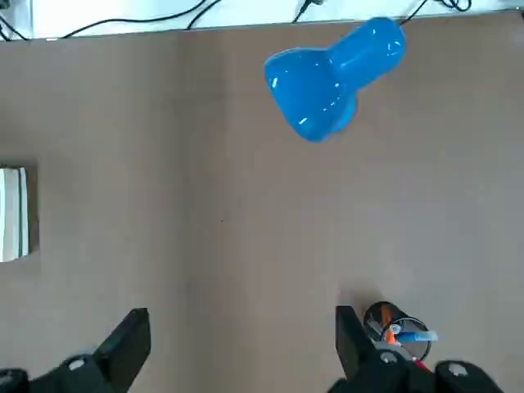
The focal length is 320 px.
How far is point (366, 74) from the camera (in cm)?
31.1
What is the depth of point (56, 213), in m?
0.616
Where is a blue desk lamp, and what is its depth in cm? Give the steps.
Pixel: (313, 82)
Endpoints: (279, 106), (403, 54)
Span in pixels = sqrt((403 - 279)**2 + (106 - 54)**2) = 134 px
Actual span ~ 12.8 cm
Depth = focal length * actual span / span in pixels = 320 * 12.8 / 134 = 30.6 cm
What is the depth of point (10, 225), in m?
0.578
